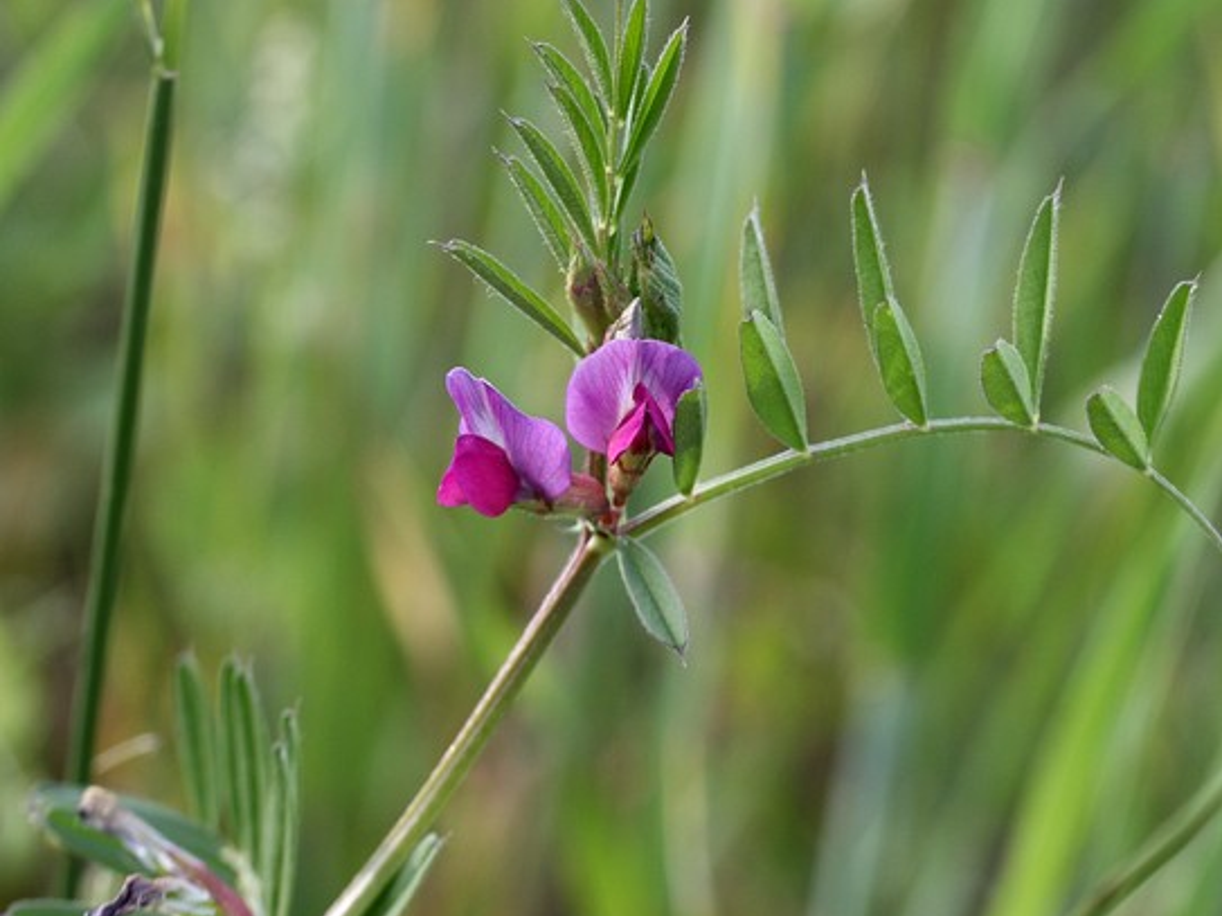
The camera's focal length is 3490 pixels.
distance between the purple flower at [500, 451] and the narrow green leaf at [282, 836]: 2.0 inches.
the purple flower at [500, 451] width, estimated: 0.4 inches.
